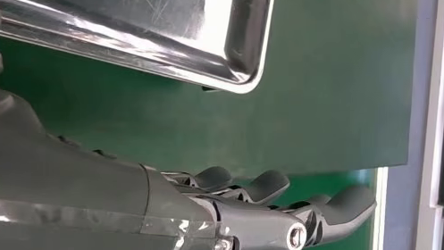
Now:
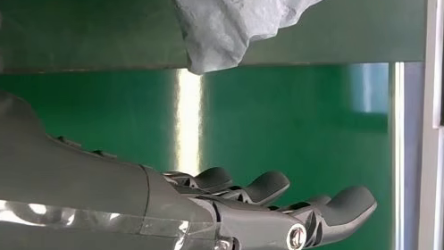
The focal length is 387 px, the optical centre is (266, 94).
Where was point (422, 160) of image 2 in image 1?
[417, 238]
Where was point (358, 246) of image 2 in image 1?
out of view
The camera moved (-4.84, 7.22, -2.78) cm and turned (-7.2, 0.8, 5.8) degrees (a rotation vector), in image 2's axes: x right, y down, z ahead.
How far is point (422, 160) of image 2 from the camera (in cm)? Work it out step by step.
Match in image 1: (417, 238)
Lens distortion: small
With the camera's turn undone = (417, 238) rotated by (7.2, -0.8, -5.8) degrees = (416, 169)
Shift in y = 169 - 160 = 9 px, too small to triangulate
Depth ≈ 280.1 cm
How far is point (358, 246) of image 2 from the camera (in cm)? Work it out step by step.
Match in image 1: out of view, so can't triangulate
Depth ≈ 64.3 cm
